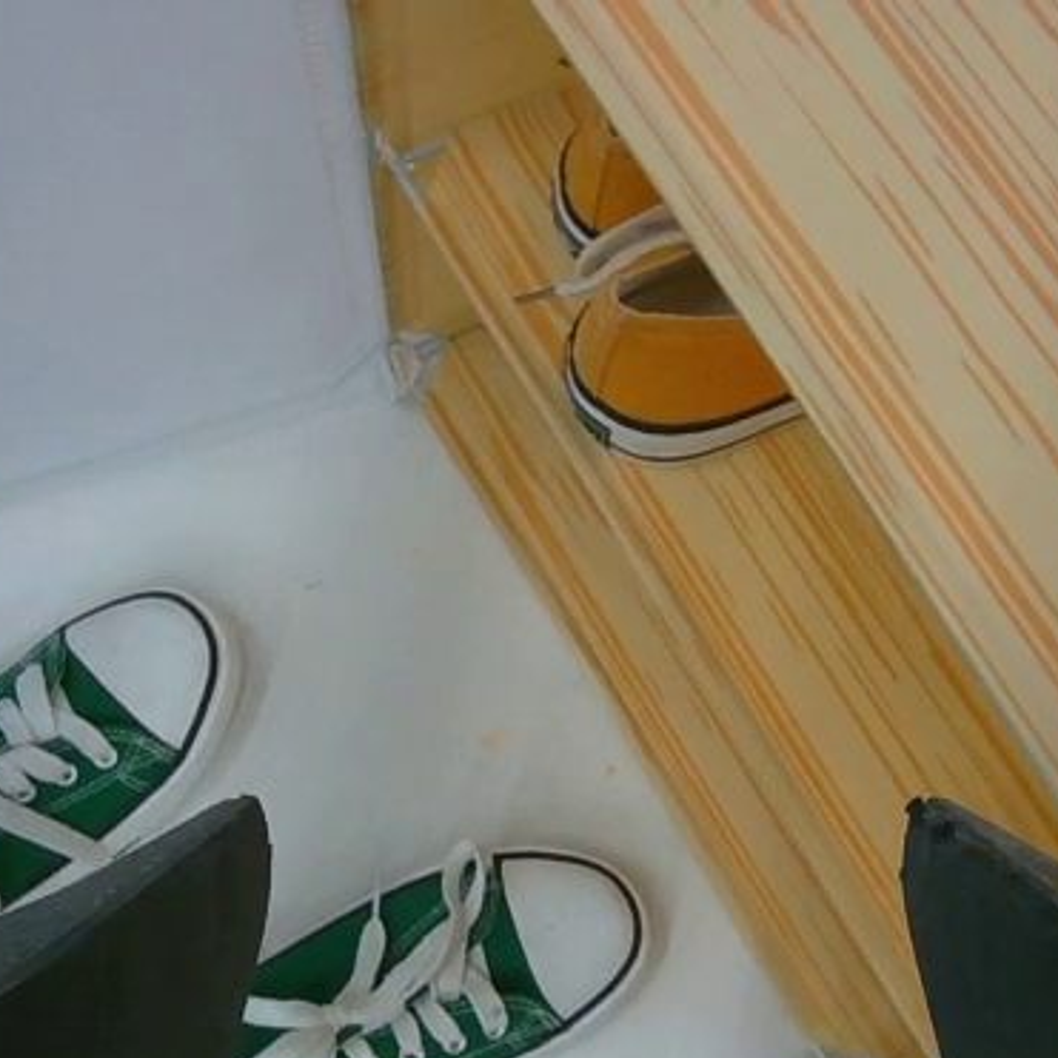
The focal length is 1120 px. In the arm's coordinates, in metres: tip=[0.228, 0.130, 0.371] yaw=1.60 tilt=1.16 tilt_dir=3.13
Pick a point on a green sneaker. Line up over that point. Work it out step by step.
Green sneaker: at (466, 968)
Spot straight below the gripper: (513, 933)
Offset right in the picture ~ -0.019 m
Offset up in the picture ~ -0.013 m
Picture right, in the arm's axes = (cos(yaw), sin(yaw)) = (cos(1.60), sin(1.60)) = (-0.029, 1.000)
Picture up, in the arm's axes = (-sin(yaw), cos(yaw)) = (-1.000, -0.029)
Move = offset right * picture right + offset up * picture up = -0.019 * (-0.029, 1.000) + (-0.013) * (-1.000, -0.029) = (0.014, -0.019) m
New position = tip + move = (0.228, 0.130) + (0.014, -0.019) = (0.242, 0.111) m
Length of the move = sqrt(0.014**2 + (-0.019)**2) = 0.024 m
Lined up before the move (within 0.02 m)? 0.024 >= 0.02, so no
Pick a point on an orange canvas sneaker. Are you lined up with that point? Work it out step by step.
Orange canvas sneaker: at (600, 183)
Spot straight below the gripper: (513, 933)
Offset right in the picture ~ 0.020 m
Offset up in the picture ~ 0.233 m
Picture right, in the arm's axes = (cos(yaw), sin(yaw)) = (cos(1.60), sin(1.60)) = (-0.029, 1.000)
Picture up, in the arm's axes = (-sin(yaw), cos(yaw)) = (-1.000, -0.029)
Move = offset right * picture right + offset up * picture up = 0.020 * (-0.029, 1.000) + 0.233 * (-1.000, -0.029) = (-0.234, 0.013) m
New position = tip + move = (0.228, 0.130) + (-0.234, 0.013) = (-0.006, 0.143) m
Length of the move = sqrt((-0.234)**2 + 0.013**2) = 0.234 m
Lined up (within 0.02 m)? 0.234 >= 0.02, so no
